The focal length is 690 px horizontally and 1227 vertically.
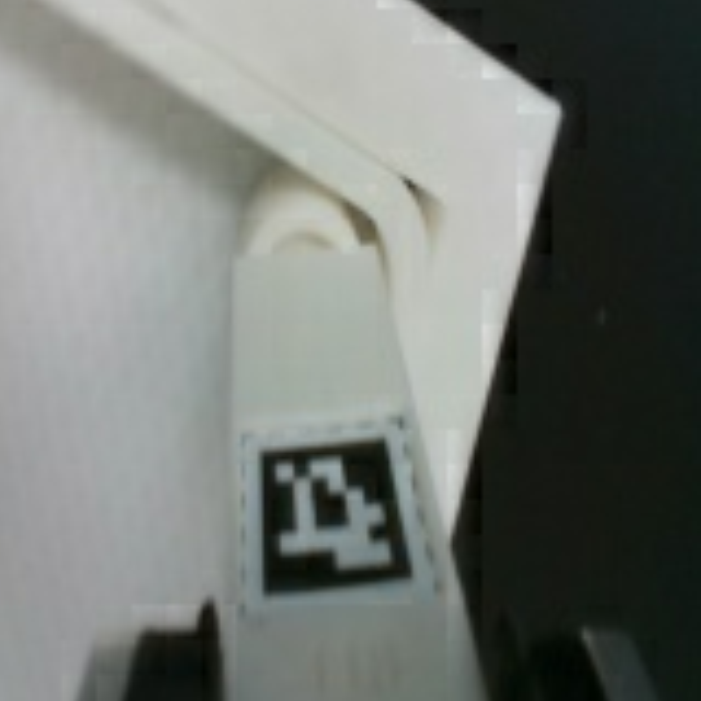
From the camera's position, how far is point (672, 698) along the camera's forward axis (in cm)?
22.8

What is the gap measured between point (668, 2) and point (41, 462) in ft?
0.596

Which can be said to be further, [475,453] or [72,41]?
[475,453]

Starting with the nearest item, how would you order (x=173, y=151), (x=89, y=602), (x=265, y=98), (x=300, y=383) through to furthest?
1. (x=300, y=383)
2. (x=265, y=98)
3. (x=173, y=151)
4. (x=89, y=602)

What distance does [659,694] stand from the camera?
0.227 metres

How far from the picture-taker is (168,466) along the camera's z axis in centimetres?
19.1

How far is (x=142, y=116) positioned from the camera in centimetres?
17.3

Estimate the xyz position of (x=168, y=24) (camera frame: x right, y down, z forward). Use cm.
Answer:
(-3.9, -3.9, 14.4)

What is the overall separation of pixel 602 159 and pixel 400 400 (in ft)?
0.384

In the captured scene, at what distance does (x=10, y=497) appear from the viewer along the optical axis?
0.187 meters

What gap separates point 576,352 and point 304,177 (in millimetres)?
89

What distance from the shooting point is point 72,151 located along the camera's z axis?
0.566 ft

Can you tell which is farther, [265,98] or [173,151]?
[173,151]

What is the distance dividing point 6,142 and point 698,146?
0.602 ft

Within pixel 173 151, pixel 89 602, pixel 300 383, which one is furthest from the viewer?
pixel 89 602

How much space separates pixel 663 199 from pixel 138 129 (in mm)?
143

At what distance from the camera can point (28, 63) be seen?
16.7 centimetres

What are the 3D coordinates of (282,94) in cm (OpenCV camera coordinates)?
(-1.5, -3.2, 15.0)

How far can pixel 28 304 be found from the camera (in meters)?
0.178

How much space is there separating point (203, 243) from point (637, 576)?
14.2 centimetres

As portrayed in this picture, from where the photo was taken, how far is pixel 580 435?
20.7 centimetres

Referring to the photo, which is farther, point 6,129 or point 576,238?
point 576,238

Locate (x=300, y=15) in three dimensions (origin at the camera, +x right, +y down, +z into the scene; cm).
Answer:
(-1.1, -4.1, 14.7)
